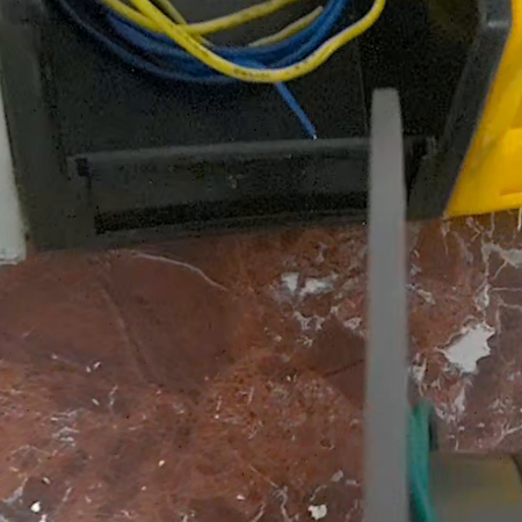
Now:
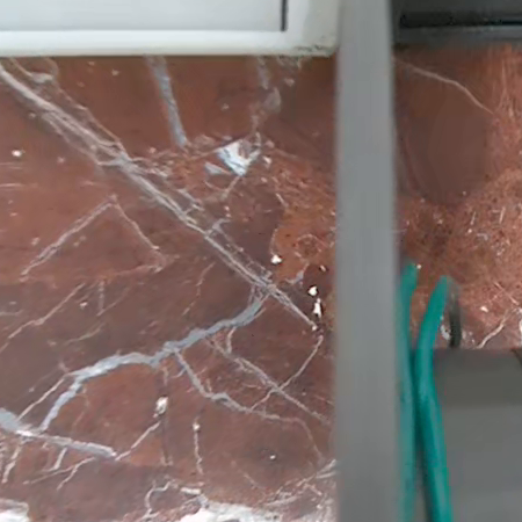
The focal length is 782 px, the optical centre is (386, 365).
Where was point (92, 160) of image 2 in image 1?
out of view
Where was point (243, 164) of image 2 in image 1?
out of view
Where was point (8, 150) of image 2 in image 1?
out of view
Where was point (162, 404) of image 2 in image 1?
out of view
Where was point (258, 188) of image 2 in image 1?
out of view
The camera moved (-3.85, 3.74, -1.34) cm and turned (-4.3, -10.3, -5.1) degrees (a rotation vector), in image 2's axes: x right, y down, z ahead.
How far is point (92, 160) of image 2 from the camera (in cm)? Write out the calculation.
Same point in image 1: out of view, so can't triangulate
Depth ≈ 24.3 cm
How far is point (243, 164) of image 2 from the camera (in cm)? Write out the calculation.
Same point in image 1: out of view, so can't triangulate
Depth ≈ 25.3 cm
